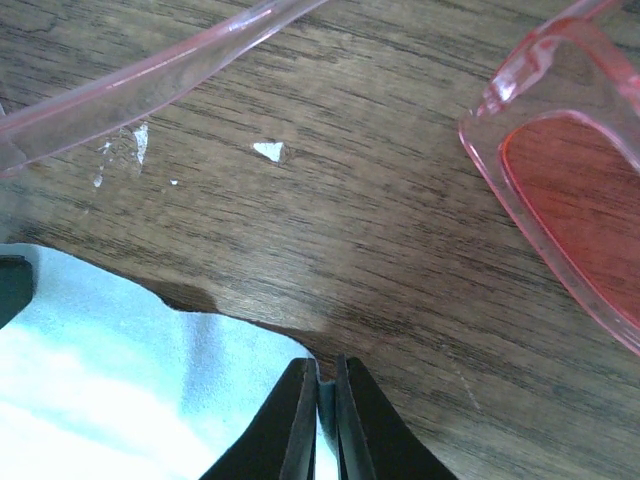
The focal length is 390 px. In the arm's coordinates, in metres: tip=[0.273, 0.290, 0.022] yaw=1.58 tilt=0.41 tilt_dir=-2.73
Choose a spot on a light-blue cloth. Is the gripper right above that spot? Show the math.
Light-blue cloth: at (123, 387)
Going straight down, the gripper lands at: (326, 375)
Error right in the picture ~ -0.060 m
Error up in the picture ~ -0.009 m
Picture right, in the arm's axes = (cos(yaw), sin(yaw)) = (cos(1.58), sin(1.58)) = (-0.009, 1.000)
Picture up, in the arm's axes = (-sin(yaw), cos(yaw)) = (-1.000, -0.009)
Move = error right * picture right + error up * picture up = -0.060 * (-0.009, 1.000) + (-0.009) * (-1.000, -0.009) = (0.010, -0.060) m
New position = tip + move = (0.273, 0.290) + (0.010, -0.060) = (0.283, 0.230) m
Distance to move = sqrt(0.010**2 + (-0.060)**2) = 0.061 m
Lined up (within 0.02 m)? 0.061 >= 0.02, so no
